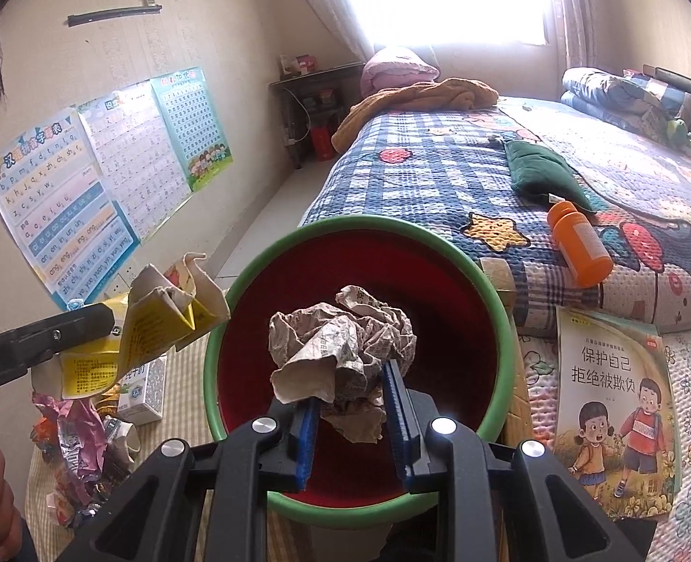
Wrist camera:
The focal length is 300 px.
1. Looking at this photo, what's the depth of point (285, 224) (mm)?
Depth: 1555 mm.
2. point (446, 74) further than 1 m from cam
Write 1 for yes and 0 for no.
1
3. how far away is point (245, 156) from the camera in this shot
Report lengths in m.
I'd estimate 1.593 m.
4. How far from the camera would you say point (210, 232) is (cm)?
The camera is 131.1 cm from point (210, 232).
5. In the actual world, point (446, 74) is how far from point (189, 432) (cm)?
It comes to 264.1 cm.
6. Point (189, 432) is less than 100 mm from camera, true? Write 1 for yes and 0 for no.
0
